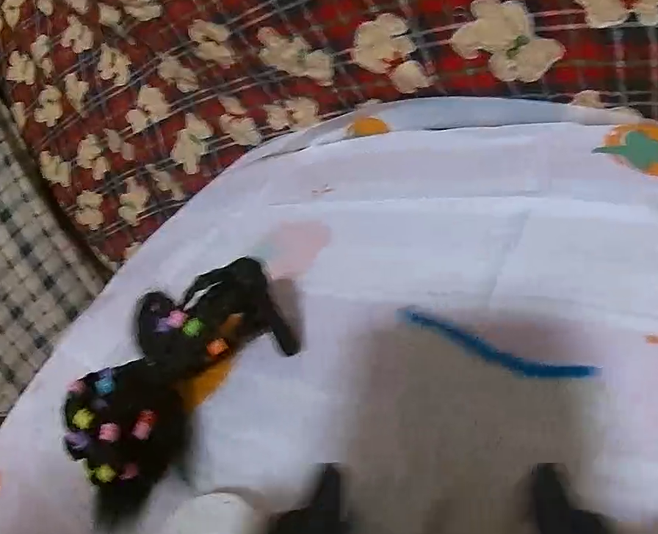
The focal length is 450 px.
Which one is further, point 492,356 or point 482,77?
point 482,77

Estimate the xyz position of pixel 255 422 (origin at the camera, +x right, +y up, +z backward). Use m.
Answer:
(-0.032, -0.063, -0.180)

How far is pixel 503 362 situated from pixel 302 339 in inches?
3.78

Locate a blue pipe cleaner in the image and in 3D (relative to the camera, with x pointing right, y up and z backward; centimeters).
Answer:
[489, 352], at (6.0, -3.1, -15.9)

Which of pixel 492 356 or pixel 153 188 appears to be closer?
pixel 492 356

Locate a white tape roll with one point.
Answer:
(210, 528)

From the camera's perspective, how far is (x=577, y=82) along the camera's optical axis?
27.0cm

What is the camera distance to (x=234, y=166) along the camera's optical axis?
505mm

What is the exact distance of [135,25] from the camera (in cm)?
44.6

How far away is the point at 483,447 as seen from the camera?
5.08 inches

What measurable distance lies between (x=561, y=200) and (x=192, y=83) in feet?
1.485

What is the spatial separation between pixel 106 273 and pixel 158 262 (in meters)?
0.537

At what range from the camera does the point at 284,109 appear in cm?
46.6

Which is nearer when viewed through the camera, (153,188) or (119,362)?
(119,362)

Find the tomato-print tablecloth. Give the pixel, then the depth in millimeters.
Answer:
[577, 235], 194 millimeters

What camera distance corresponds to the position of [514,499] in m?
0.110

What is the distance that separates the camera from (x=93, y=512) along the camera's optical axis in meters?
0.179

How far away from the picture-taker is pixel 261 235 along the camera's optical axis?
325mm

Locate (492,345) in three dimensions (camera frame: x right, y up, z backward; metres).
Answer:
(0.061, -0.029, -0.161)

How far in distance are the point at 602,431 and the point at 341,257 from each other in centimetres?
17.0
